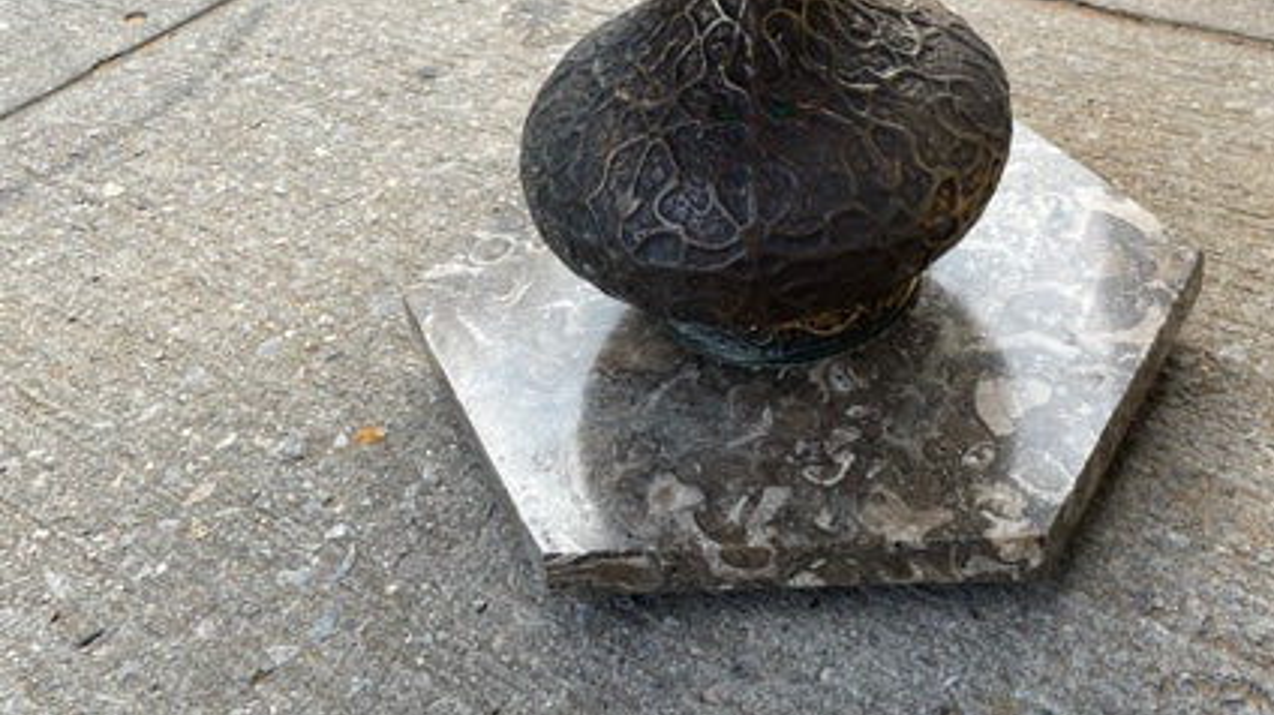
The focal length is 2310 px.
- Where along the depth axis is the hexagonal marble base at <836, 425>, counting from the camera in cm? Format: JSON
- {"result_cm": 81.4}
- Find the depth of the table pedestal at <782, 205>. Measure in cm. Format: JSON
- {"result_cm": 77.0}
